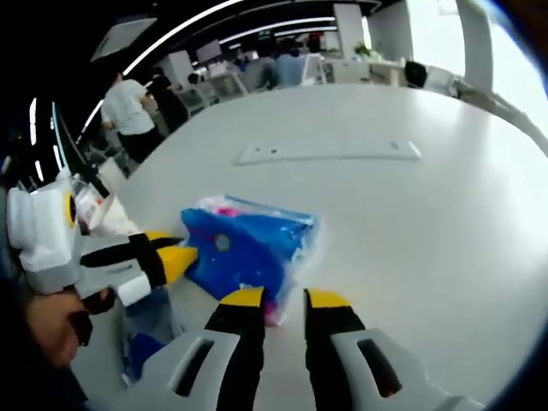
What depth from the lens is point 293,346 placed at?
10.6cm

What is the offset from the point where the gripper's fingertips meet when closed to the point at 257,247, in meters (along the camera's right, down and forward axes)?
(-0.032, -0.024, 0.015)

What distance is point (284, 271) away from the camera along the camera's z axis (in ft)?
0.429

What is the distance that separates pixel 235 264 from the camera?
14.9 centimetres

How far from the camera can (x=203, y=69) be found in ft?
8.147

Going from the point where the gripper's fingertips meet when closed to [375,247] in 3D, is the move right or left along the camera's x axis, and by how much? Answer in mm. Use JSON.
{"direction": "right", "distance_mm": 72}

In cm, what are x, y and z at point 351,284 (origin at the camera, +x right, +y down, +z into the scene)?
(5.5, 6.1, 12.9)

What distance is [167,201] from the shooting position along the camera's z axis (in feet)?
0.871

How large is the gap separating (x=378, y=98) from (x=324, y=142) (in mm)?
343

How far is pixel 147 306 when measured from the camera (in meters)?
0.133

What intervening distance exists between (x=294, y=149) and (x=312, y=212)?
134mm

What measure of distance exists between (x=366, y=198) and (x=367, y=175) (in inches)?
1.56

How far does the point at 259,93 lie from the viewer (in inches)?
27.23

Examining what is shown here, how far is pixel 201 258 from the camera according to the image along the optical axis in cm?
16.1

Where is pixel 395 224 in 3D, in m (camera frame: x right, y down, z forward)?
(0.111, 0.016, 0.154)

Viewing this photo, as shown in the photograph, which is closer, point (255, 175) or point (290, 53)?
point (255, 175)

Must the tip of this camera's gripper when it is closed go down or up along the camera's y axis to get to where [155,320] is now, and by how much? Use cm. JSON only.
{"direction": "down", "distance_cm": 5.9}

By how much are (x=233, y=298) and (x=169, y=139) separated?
2.294ft

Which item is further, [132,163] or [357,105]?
[132,163]

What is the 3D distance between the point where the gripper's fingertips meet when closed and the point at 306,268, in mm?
23

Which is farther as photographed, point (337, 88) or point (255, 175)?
point (337, 88)

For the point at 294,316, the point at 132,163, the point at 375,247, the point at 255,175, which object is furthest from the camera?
the point at 132,163

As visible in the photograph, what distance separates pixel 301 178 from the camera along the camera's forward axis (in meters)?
0.227

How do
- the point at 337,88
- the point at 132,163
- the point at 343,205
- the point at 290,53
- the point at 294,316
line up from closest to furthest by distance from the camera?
the point at 294,316 → the point at 343,205 → the point at 337,88 → the point at 290,53 → the point at 132,163

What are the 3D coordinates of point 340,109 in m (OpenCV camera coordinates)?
(0.139, -0.239, 0.374)

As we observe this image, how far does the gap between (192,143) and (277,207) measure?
0.375 meters

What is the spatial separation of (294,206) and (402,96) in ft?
1.920
